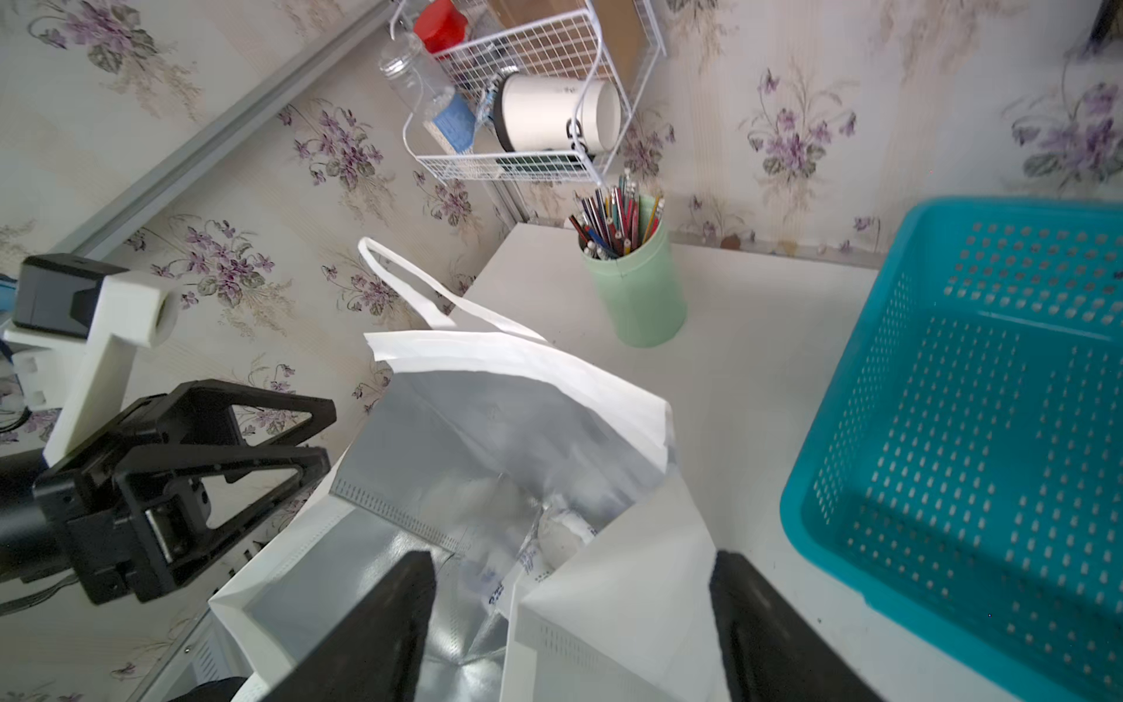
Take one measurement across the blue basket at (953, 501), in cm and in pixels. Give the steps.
True span ~ 35.2 cm
Edges: (951, 199), (951, 655)
Span in the image = 655 - 199 = 456 px
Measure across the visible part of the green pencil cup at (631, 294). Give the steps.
True span ~ 9.2 cm
Edges: (605, 306), (677, 275)
Span in the image = sqrt((677 - 605)**2 + (306 - 275)**2) = 78 px
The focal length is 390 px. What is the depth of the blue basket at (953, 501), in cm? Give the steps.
Distance = focal length * true span / span in the image = 390 * 35.2 / 456 = 30.1 cm
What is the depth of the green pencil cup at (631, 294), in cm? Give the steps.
Distance = focal length * true span / span in the image = 390 * 9.2 / 78 = 46.0 cm
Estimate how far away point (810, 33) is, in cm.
38.9
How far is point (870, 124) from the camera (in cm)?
41.5
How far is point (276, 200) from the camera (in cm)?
55.6
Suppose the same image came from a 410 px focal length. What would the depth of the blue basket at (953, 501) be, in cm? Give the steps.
Distance = focal length * true span / span in the image = 410 * 35.2 / 456 = 31.6 cm
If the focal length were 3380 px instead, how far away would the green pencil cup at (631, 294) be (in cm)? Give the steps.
Distance = focal length * true span / span in the image = 3380 * 9.2 / 78 = 398.7 cm
